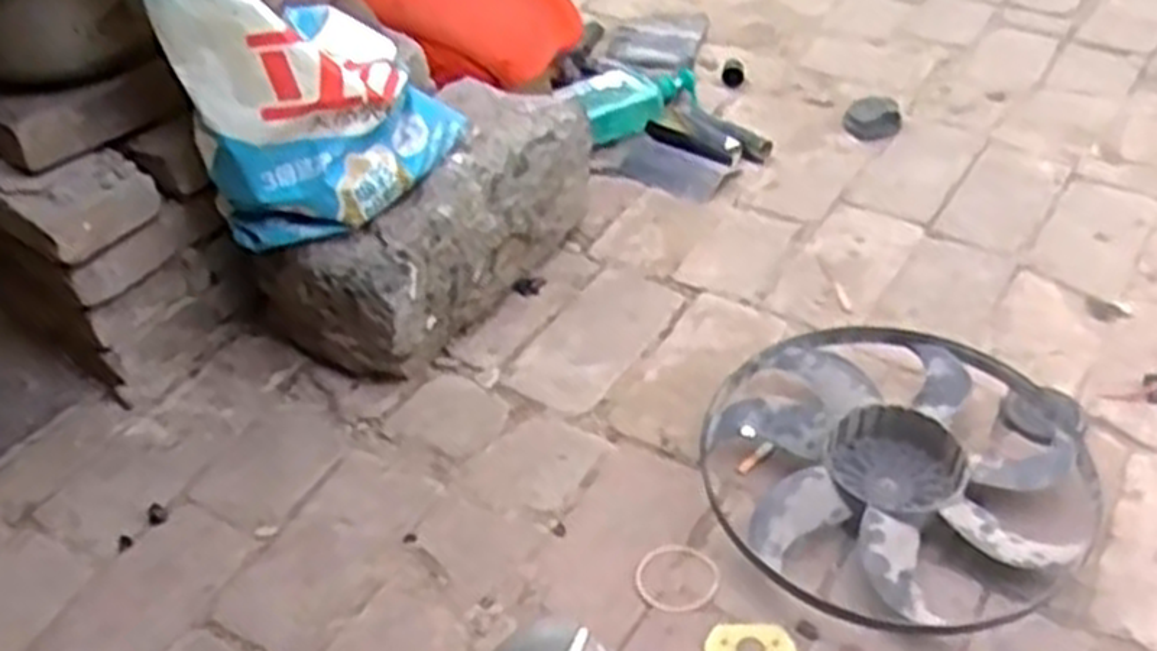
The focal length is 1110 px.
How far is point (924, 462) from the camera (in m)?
1.022
